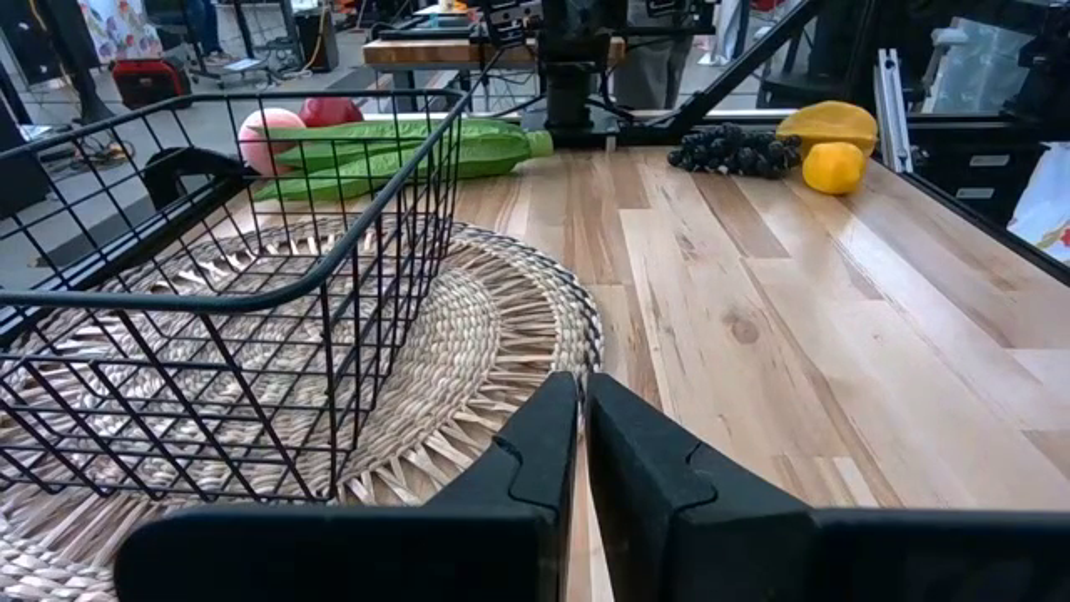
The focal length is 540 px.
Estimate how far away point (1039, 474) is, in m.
0.266
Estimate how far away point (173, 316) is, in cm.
38.2
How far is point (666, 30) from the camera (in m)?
0.531
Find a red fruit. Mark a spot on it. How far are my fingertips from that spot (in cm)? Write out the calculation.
Where the fingertips would meet: at (588, 399), depth ≈ 11.0 cm
Red fruit: at (325, 111), depth ≈ 64.3 cm
Forward = object depth - fingertip depth = 64.3 - 11.0 = 53.3 cm
Right of the fingertips ≈ -26.5 cm
Down from the fingertips ≈ -25.1 cm
Straight-line distance = √(forward² + right² + down²) = √(53.3² + (-26.5)² + (-25.1)²) = 64.6 cm
